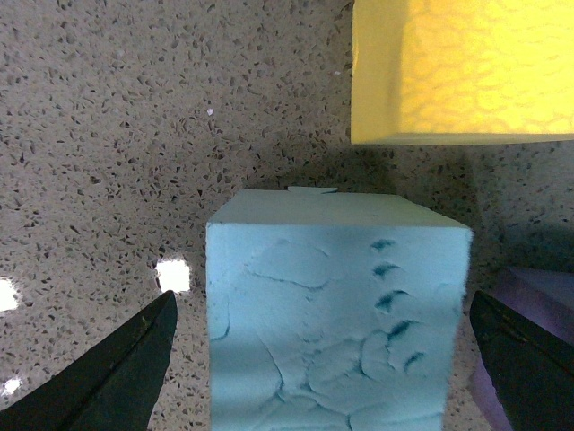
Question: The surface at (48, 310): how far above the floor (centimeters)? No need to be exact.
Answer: 0

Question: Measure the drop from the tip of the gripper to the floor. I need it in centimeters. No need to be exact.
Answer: 3

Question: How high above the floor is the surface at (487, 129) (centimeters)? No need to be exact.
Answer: 6

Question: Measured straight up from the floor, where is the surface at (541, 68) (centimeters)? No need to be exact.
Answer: 6

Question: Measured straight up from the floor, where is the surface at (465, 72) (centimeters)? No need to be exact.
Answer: 7

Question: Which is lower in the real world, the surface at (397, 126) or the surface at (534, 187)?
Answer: surface at (534, 187)

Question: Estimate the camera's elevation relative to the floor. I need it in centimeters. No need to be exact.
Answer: 13

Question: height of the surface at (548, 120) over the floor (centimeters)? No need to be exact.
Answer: 6

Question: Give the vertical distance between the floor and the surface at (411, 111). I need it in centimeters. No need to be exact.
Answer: 6

